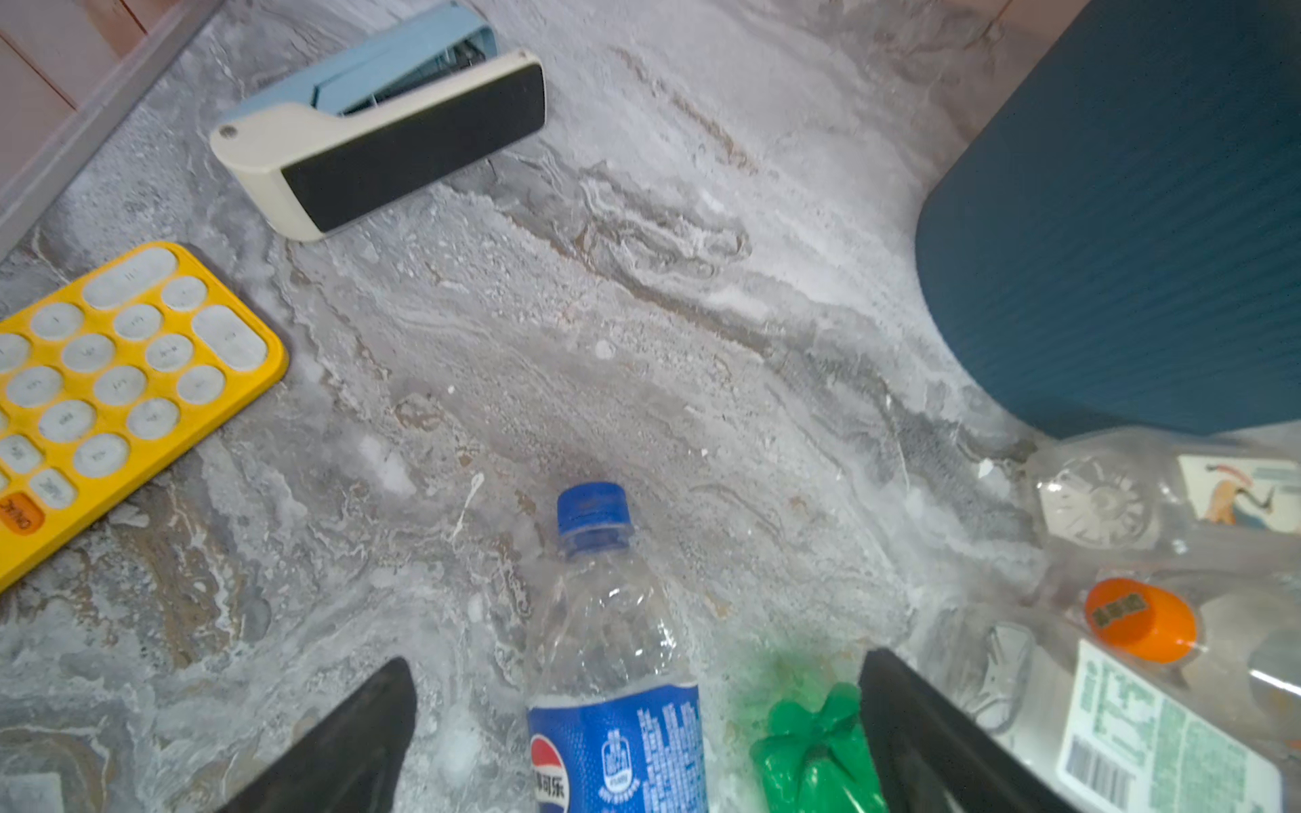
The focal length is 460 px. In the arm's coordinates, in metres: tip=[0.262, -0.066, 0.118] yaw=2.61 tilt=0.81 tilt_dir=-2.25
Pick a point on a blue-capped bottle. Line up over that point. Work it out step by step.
Blue-capped bottle: pixel (616, 746)
Going straight down, the gripper lands at: (602, 646)
Error right in the picture ≈ 0.005 m
Error up in the picture ≈ -0.028 m
Picture right, in the arm's axes = (cos(yaw), sin(yaw)) = (cos(2.61), sin(2.61)) = (-0.862, 0.507)
Picture up, in the arm's axes = (-sin(yaw), cos(yaw)) = (-0.507, -0.862)
Move = error right · picture right + error up · picture up = 0.005 · (-0.862, 0.507) + (-0.028) · (-0.507, -0.862) = (0.010, 0.027) m
Target = tip + move = (0.262, -0.066) + (0.010, 0.027) = (0.272, -0.039) m
Length of the move = √(0.010² + 0.027²) = 0.029 m
Lined up before the move (within 0.02 m)? 0.029 ≥ 0.02, so no
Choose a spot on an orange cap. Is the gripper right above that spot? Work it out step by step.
Orange cap: pixel (1140, 619)
Going straight down, the gripper lands at: (602, 646)
Error right in the picture ≈ 0.230 m
Error up in the picture ≈ 0.004 m
Picture right, in the arm's axes = (cos(yaw), sin(yaw)) = (cos(2.61), sin(2.61)) = (-0.862, 0.507)
Picture up, in the arm's axes = (-sin(yaw), cos(yaw)) = (-0.507, -0.862)
Move = error right · picture right + error up · picture up = 0.230 · (-0.862, 0.507) + 0.004 · (-0.507, -0.862) = (-0.200, 0.113) m
Target = tip + move = (0.262, -0.066) + (-0.200, 0.113) = (0.062, 0.047) m
Length of the move = √((-0.200)² + 0.113²) = 0.230 m
Lined up (within 0.02 m)? 0.230 ≥ 0.02, so no
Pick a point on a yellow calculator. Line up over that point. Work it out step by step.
Yellow calculator: pixel (137, 357)
Going straight down, the gripper lands at: (602, 646)
Error right in the picture ≈ -0.194 m
Error up in the picture ≈ 0.104 m
Picture right, in the arm's axes = (cos(yaw), sin(yaw)) = (cos(2.61), sin(2.61)) = (-0.862, 0.507)
Picture up, in the arm's axes = (-sin(yaw), cos(yaw)) = (-0.507, -0.862)
Move = error right · picture right + error up · picture up = -0.194 · (-0.862, 0.507) + 0.104 · (-0.507, -0.862) = (0.115, -0.188) m
Target = tip + move = (0.262, -0.066) + (0.115, -0.188) = (0.377, -0.254) m
Length of the move = √(0.115² + (-0.188)²) = 0.220 m
Lined up before the move (within 0.02 m)? 0.220 ≥ 0.02, so no
